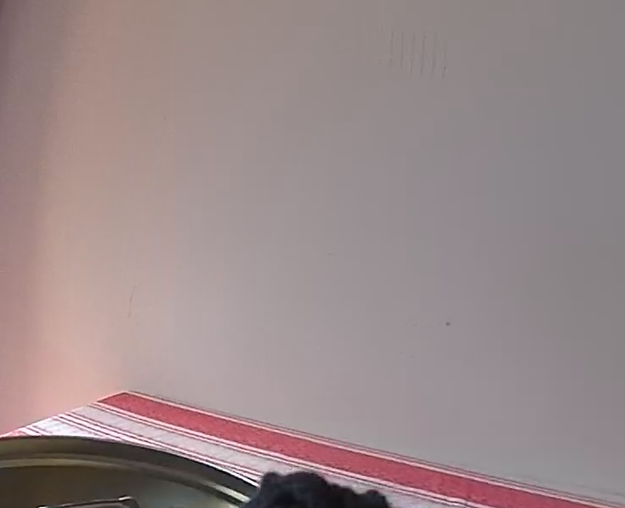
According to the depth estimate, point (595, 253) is 42.7cm from the camera.
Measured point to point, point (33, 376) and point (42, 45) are 47.1cm apart.
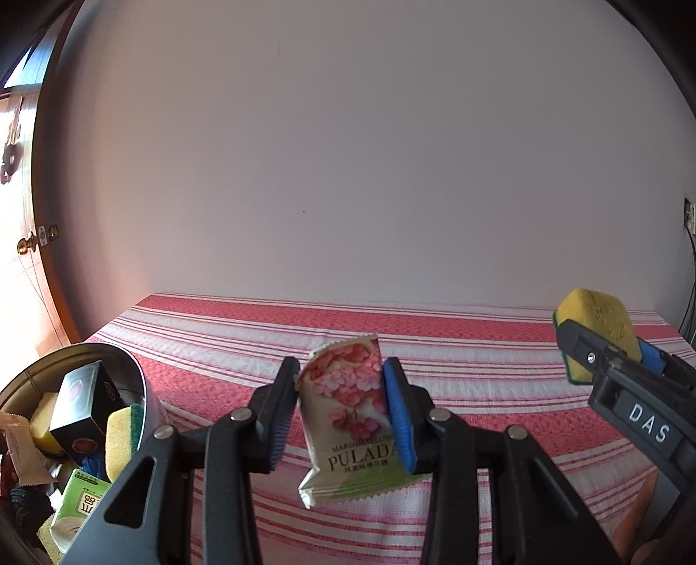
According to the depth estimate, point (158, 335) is 33.9cm from the camera.
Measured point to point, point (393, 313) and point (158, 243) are 45.6cm apart.
